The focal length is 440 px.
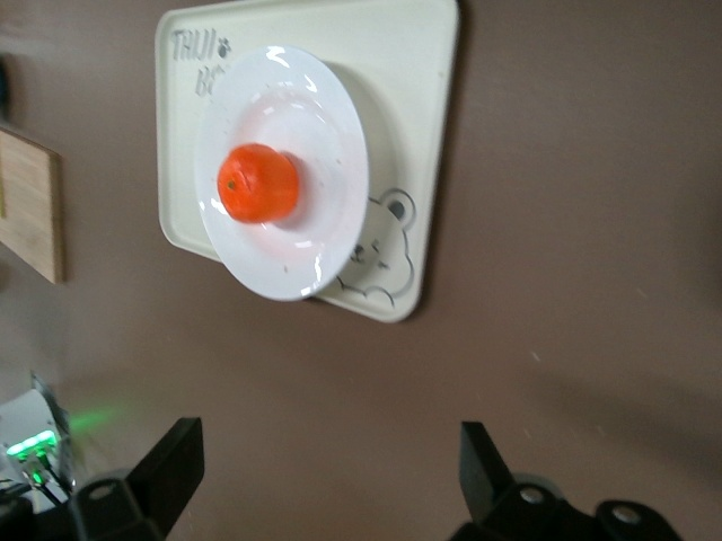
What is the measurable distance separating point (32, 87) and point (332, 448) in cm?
80.2

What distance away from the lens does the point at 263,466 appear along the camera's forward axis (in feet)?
1.75

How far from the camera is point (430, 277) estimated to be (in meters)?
0.36

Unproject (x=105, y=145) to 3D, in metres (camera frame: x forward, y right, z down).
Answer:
(0.638, -0.381, -0.186)

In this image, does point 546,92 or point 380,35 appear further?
point 380,35

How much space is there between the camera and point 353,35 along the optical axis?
1.202 ft

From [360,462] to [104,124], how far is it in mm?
586

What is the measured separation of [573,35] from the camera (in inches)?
10.76

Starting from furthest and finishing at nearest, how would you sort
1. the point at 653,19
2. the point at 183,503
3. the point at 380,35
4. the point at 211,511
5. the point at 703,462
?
1. the point at 211,511
2. the point at 380,35
3. the point at 703,462
4. the point at 653,19
5. the point at 183,503

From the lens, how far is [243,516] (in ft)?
1.89

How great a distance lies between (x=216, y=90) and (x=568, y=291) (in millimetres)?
375

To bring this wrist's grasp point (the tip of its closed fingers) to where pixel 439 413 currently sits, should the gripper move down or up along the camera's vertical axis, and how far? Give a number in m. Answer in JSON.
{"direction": "down", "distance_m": 0.062}

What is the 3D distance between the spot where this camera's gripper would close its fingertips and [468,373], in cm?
21.4

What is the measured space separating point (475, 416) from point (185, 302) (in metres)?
0.41

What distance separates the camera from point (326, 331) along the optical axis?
1.448ft

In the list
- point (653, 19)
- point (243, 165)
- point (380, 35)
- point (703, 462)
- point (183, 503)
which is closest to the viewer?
point (183, 503)

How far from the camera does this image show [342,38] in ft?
1.23

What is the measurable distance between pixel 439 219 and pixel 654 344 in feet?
0.56

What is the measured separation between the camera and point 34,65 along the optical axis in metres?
0.74

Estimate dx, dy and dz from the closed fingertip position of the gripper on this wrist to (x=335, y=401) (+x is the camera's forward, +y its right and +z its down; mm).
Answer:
(284, -18, 73)

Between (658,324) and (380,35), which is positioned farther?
(380,35)

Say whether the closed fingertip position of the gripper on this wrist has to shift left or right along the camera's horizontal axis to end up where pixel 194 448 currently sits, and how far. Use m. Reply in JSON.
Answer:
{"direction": "left", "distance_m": 0.045}

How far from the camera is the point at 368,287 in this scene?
39.9 centimetres

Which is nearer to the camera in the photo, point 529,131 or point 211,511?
point 529,131

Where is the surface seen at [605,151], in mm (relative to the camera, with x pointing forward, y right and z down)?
(274, 152, -76)

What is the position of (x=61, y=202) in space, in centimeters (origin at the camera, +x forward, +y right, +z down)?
(76.0, -53.2, -12.3)

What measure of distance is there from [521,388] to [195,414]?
0.46 m
